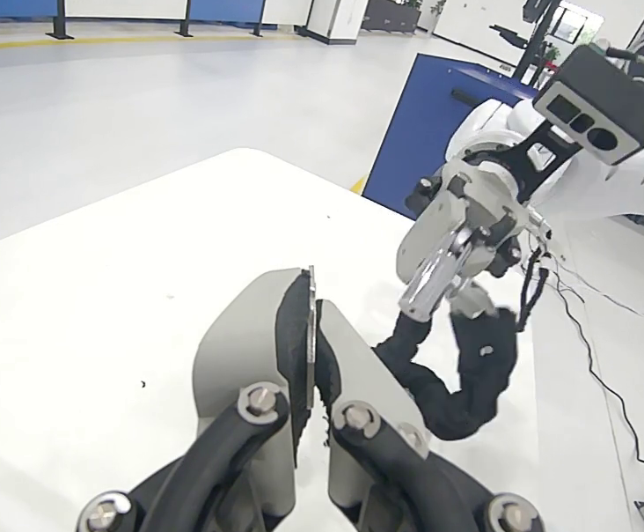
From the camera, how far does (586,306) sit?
2128 mm

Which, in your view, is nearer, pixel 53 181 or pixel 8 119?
pixel 53 181

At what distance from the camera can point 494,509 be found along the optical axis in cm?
7.0

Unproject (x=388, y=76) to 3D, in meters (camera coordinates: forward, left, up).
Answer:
(5.155, -0.783, 2.230)

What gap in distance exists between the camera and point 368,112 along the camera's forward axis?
149.00 inches

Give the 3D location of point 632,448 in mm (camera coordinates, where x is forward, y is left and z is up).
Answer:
(1369, -1072, -624)

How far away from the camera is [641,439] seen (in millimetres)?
1429

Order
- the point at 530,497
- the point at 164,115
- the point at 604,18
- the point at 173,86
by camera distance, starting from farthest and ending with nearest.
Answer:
the point at 604,18
the point at 173,86
the point at 164,115
the point at 530,497

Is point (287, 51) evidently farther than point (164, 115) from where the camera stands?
Yes

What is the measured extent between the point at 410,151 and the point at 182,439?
110.9cm

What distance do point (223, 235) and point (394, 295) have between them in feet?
0.80

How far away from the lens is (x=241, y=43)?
14.873ft

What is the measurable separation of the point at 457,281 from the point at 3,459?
31.3 centimetres

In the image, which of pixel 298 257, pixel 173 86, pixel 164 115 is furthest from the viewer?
pixel 173 86

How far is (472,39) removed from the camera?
6.25m

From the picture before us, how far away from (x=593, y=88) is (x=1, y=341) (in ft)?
1.50

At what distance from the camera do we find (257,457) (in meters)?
0.08

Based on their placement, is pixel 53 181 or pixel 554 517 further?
pixel 53 181

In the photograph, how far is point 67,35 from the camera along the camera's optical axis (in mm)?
3035

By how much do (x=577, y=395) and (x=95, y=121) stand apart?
2.49 m

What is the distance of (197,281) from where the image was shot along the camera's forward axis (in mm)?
472

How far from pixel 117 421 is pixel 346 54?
605.4cm

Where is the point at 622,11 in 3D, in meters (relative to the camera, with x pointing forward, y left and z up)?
(5.412, -3.804, 3.232)
